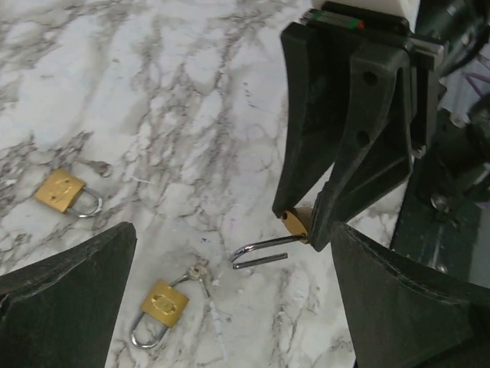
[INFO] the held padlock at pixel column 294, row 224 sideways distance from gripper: Right 3.9 centimeters.
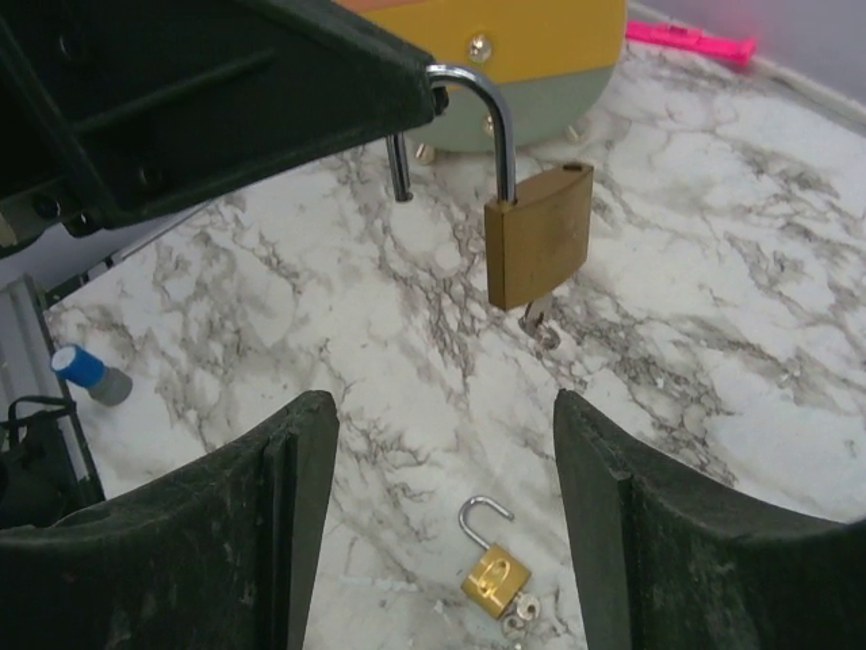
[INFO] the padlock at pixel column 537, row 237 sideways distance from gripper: Right 2.5 centimeters.
